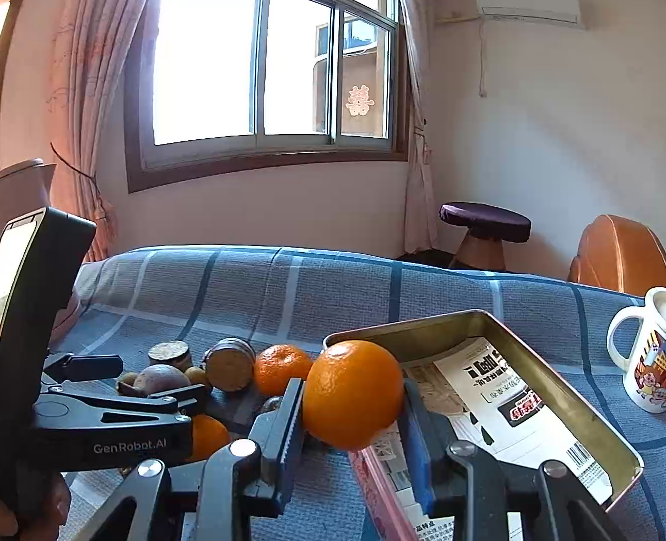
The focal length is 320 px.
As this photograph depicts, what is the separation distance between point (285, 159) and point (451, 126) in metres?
1.476

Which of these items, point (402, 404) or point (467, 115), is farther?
point (467, 115)

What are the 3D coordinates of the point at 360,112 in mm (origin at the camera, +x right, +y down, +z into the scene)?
(173, -1069, 1944)

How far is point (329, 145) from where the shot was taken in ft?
5.589

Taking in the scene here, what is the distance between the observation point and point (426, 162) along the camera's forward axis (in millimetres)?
2179

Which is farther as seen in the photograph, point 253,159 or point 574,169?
point 574,169

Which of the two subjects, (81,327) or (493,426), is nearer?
(493,426)

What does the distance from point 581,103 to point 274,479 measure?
2537 mm

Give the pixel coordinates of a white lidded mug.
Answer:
(661, 353)

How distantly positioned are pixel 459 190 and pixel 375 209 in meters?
0.772

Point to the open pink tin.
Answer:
[619,454]

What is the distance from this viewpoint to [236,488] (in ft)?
0.192

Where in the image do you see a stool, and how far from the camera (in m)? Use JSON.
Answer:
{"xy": [484, 232], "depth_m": 1.758}

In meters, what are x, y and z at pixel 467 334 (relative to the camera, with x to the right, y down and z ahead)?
(0.120, 0.056, 0.261)

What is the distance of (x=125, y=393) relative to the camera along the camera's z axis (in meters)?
0.157

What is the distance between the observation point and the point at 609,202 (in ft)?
5.046

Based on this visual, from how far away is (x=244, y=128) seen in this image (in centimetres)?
132.5

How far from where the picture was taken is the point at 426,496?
0.196 feet

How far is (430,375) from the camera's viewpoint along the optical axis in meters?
0.247

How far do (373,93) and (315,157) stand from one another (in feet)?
2.855
